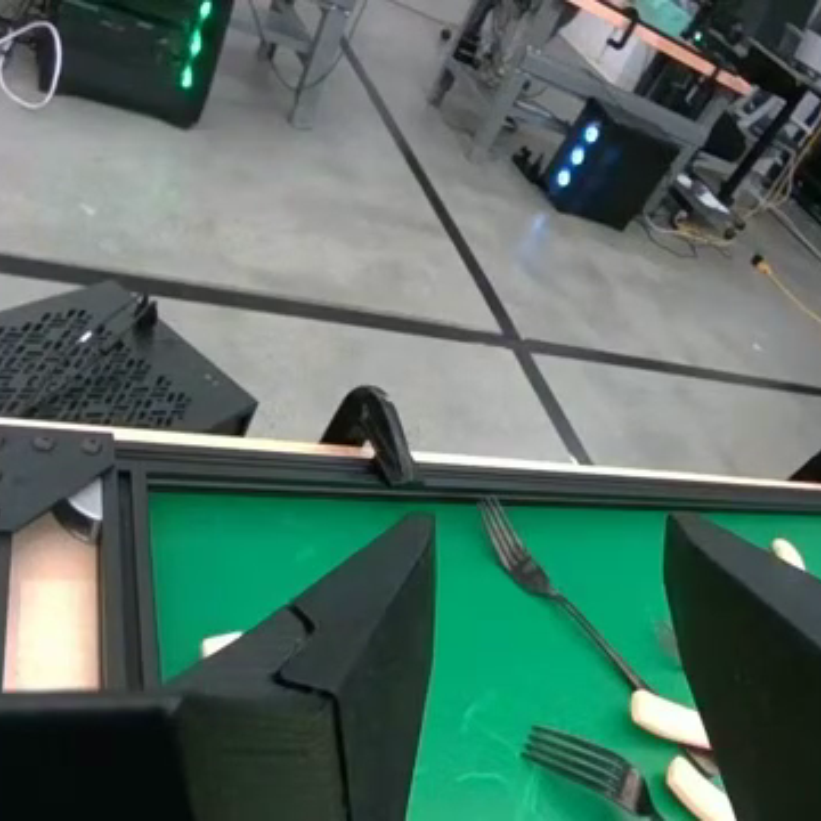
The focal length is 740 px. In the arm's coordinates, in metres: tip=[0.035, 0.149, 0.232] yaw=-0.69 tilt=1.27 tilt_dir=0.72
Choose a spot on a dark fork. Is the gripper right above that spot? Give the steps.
Dark fork: pixel (539, 582)
Spot straight below the gripper: below the image
Error right in the image ≈ 0.154 m
Error up in the image ≈ 0.218 m
Image right, in the arm's axes = (cos(yaw), sin(yaw)) = (cos(-0.69), sin(-0.69)) = (0.771, -0.637)
Image up, in the arm's axes = (-sin(yaw), cos(yaw)) = (0.637, 0.771)
Move = error right × image right + error up × image up = 0.154 × (0.771, -0.637) + 0.218 × (0.637, 0.771) = (0.258, 0.070) m
Goal = tip + move = (0.035, 0.149) + (0.258, 0.070) = (0.293, 0.219) m
Length of the move = √(0.258² + 0.070²) = 0.267 m
Lined up (within 0.02 m)? 0.267 ≥ 0.02, so no
